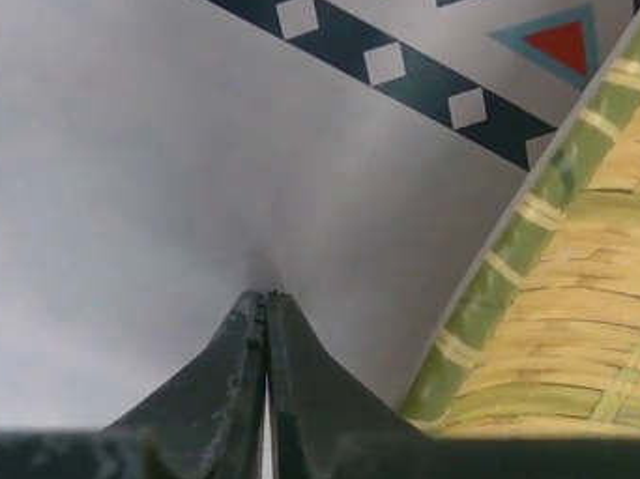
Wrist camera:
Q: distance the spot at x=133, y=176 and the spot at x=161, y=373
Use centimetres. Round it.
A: 4 centimetres
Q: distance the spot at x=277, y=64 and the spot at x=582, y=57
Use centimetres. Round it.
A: 6 centimetres
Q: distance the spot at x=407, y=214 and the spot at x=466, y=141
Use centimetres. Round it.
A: 2 centimetres
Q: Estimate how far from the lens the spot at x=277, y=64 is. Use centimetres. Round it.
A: 13 centimetres
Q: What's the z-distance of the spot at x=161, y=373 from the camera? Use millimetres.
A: 154 millimetres
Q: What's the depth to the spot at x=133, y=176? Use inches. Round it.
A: 5 inches
